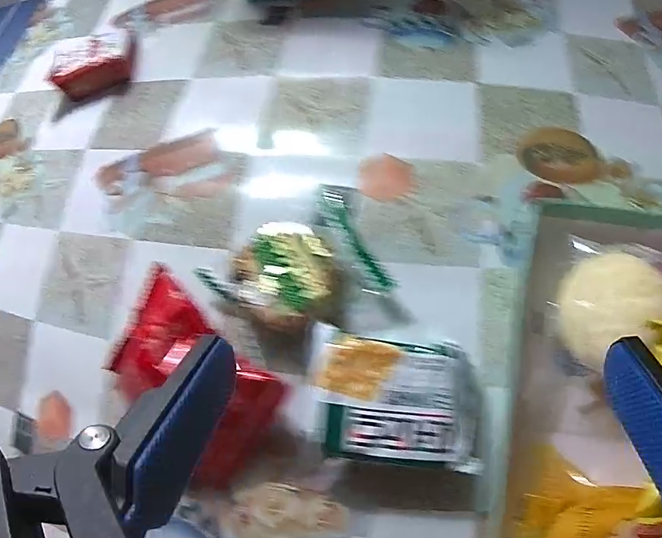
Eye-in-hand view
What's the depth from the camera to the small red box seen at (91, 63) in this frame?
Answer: 28.6 cm.
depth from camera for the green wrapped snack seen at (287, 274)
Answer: 21.7 cm or so.
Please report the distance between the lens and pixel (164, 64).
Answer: 30.6 cm, roughly.
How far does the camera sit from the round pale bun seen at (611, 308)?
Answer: Maybe 16.9 cm.
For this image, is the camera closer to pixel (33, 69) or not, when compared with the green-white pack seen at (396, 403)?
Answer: no
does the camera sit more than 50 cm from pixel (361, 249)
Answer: no
